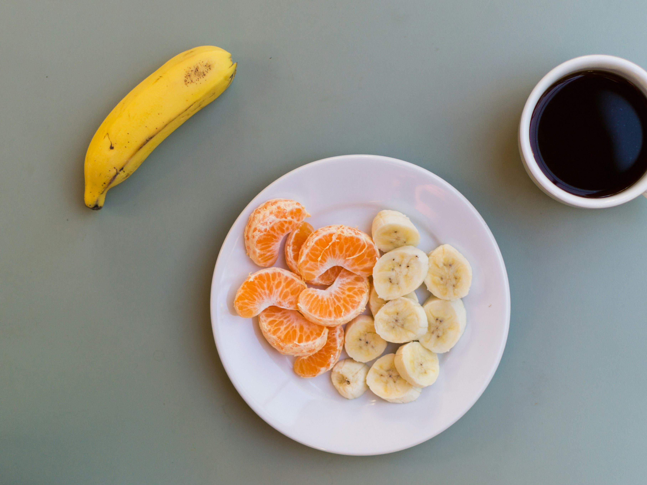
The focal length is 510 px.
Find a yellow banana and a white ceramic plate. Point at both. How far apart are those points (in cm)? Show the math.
Yellow banana: pixel (153, 116), depth ≈ 31.1 cm
White ceramic plate: pixel (318, 395), depth ≈ 32.8 cm
Gap in the image plane ≈ 20.1 cm
Depth gap = 32.8 - 31.1 = 1.7 cm
Total distance = sqrt(gap in the image plane^2 + depth gap^2) = sqrt(20.1^2 + 1.7^2) = 20.2 cm
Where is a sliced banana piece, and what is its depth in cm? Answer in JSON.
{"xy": [399, 272], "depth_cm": 30.7}
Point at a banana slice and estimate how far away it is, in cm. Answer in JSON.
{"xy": [443, 324], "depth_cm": 31.4}
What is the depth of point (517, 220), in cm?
33.4
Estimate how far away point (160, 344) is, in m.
0.350
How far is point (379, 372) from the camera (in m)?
0.322
